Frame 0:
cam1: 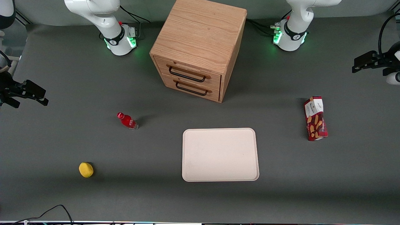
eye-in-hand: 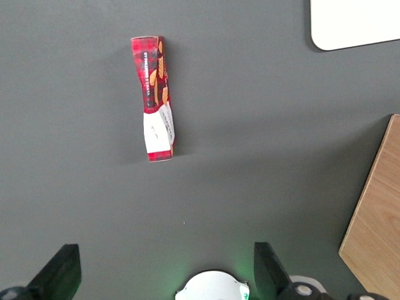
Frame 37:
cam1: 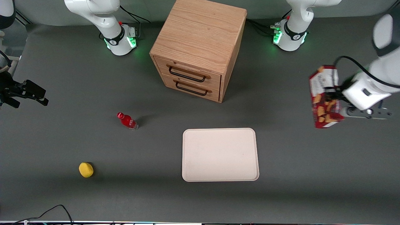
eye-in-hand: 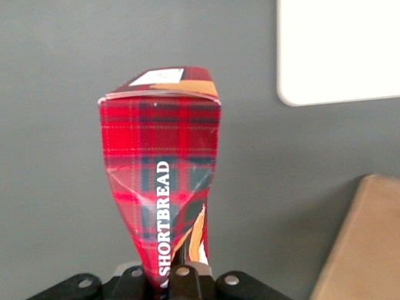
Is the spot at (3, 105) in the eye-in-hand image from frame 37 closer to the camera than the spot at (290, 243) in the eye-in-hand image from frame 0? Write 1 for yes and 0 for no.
1

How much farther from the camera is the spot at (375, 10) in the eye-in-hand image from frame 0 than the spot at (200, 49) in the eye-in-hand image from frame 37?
7 centimeters

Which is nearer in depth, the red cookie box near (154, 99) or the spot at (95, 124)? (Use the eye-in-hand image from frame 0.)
The red cookie box near (154, 99)

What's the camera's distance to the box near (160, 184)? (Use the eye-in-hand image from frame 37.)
Approx. 10 centimeters

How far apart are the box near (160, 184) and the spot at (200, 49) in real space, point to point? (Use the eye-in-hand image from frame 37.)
Approx. 43 centimeters

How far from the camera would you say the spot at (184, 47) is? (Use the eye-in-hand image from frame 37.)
Approx. 49 centimeters

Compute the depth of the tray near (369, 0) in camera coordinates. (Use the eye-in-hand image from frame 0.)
Approx. 56 centimeters

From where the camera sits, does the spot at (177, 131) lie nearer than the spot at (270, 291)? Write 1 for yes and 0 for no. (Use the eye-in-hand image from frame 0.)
0

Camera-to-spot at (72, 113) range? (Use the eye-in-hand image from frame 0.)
Approx. 59 centimeters

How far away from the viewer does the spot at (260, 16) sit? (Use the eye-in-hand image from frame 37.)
Approx. 48 centimeters

